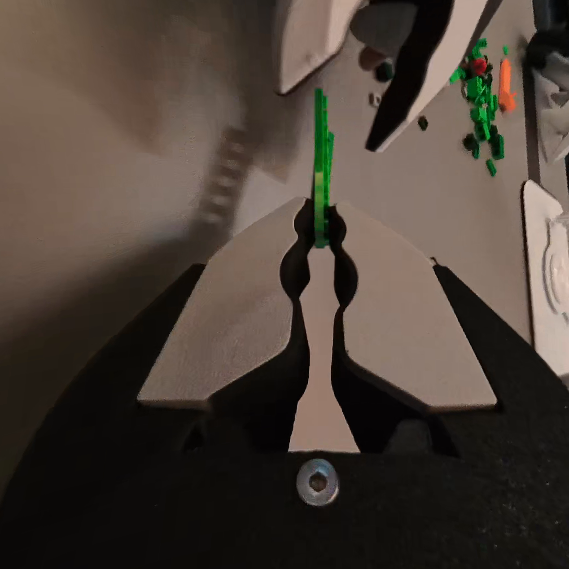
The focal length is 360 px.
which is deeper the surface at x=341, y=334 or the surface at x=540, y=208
The surface at x=540, y=208.
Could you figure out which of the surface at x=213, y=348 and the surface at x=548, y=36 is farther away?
The surface at x=548, y=36.
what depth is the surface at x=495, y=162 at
Approx. 339 millimetres.
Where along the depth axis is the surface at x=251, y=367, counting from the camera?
Approx. 72 millimetres.
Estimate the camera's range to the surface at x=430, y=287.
Approx. 86 millimetres.
